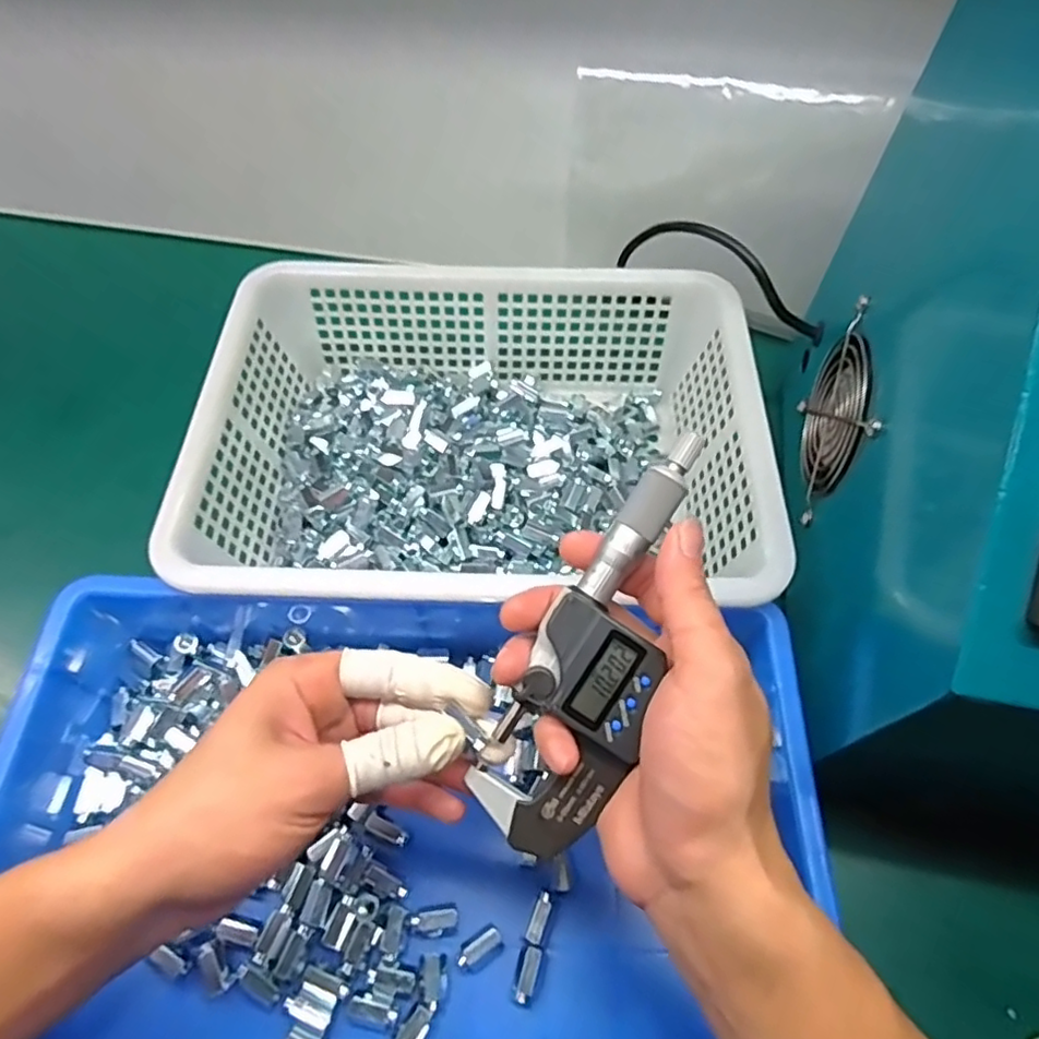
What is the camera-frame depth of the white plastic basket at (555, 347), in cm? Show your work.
Opposite edges: (152, 528), (794, 540)
Actual size across the view ≈ 39.9 cm
Size in the image = √((794 − 152)² + (540 − 528)²) = 642 px
Focal length ≈ 660 px
Distance from the camera = focal length × actual size / size in the image = 660 × 39.9 / 642 = 41.0 cm
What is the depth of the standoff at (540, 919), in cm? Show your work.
Opposite edges: (548, 892), (531, 945)
Actual size across the view ≈ 2.6 cm
Size in the image = √((548 − 531)² + (945 − 892)²) = 56 px
Distance from the camera = focal length × actual size / size in the image = 660 × 2.6 / 56 = 30.6 cm
